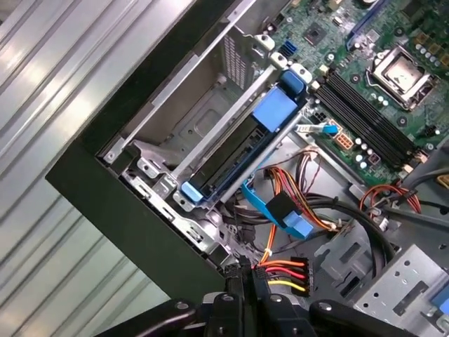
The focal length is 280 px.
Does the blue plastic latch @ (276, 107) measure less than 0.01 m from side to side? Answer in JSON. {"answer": false}
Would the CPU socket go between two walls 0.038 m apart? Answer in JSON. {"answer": false}
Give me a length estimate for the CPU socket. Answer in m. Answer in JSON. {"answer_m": 0.075}
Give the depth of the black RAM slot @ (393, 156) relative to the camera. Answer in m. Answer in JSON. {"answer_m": 0.326}
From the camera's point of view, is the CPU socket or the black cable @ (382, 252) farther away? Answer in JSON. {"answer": "CPU socket"}
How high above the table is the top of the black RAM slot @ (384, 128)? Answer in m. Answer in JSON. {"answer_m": 0.017}
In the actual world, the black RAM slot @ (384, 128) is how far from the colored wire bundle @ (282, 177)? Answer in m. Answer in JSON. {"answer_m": 0.142}
